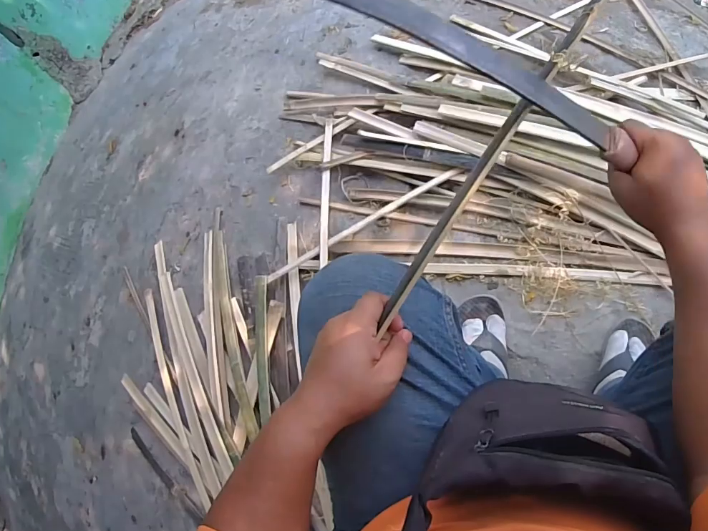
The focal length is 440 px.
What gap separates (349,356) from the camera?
35.5 centimetres

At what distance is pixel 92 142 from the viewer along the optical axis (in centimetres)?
126.7

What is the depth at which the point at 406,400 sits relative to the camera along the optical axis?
0.405 m

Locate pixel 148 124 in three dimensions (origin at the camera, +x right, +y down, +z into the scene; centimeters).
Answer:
(-64.4, -41.9, 118.7)

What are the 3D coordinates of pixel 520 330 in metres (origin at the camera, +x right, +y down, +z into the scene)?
(0.293, 0.117, 0.737)

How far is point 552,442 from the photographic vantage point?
0.974 ft

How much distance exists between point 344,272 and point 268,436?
0.181 meters

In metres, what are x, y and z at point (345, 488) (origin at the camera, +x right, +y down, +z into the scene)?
(-0.019, 0.226, 0.414)

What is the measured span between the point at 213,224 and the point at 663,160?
0.887 metres

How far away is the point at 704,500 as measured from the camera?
21.4cm

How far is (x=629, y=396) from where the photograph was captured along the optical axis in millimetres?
361

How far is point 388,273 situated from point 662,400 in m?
0.306

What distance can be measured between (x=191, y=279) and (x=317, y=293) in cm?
60.6

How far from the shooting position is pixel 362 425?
1.349 ft

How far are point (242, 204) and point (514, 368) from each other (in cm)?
67.5

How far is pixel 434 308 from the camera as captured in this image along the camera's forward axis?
44.5 centimetres

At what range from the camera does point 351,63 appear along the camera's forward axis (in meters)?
1.015

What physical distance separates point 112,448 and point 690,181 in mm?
1206
